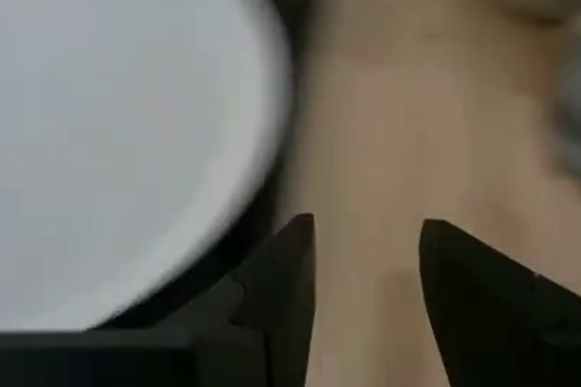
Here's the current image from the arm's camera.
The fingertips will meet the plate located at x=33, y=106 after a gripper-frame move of 148 millimetres to the left, 2 millimetres up and 115 millimetres forward.
